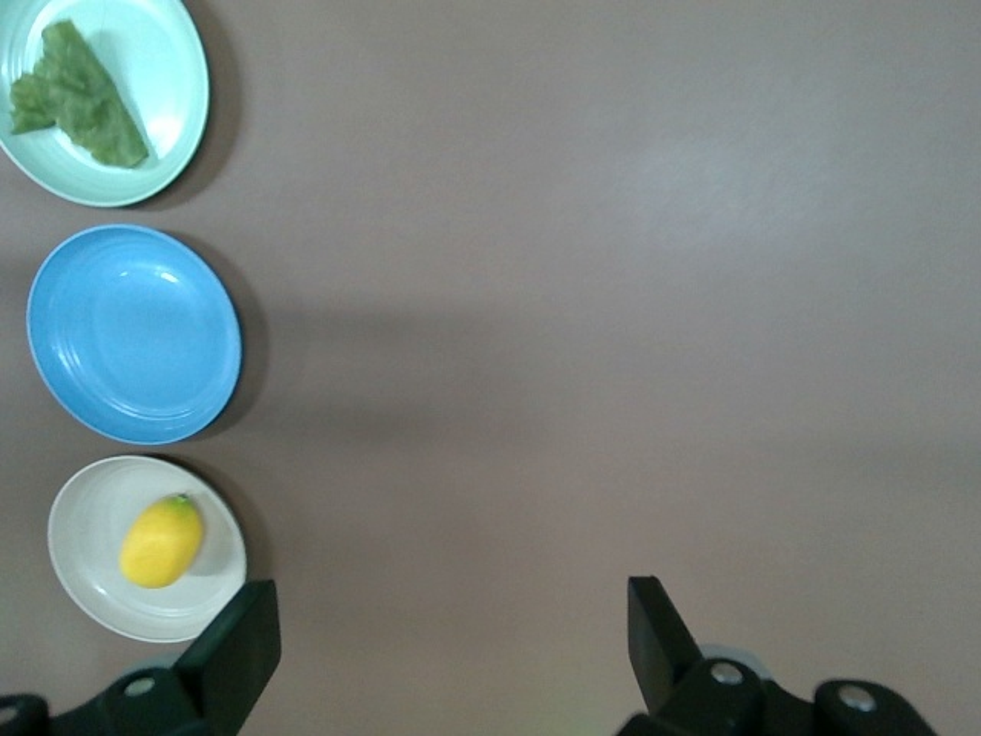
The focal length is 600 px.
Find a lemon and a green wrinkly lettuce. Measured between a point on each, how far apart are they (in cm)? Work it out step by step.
Lemon: pixel (161, 543), depth: about 52.7 cm
Green wrinkly lettuce: pixel (69, 92), depth: about 48.0 cm
Difference across the image: about 38.5 cm
Depth difference = 52.7 - 48.0 = 4.7 cm
Distance = sqrt(difference across the image^2 + depth difference^2) = sqrt(38.5^2 + 4.7^2) = 38.8 cm
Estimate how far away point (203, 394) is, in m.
0.543
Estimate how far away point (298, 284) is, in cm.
52.6
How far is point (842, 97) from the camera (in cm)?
45.3
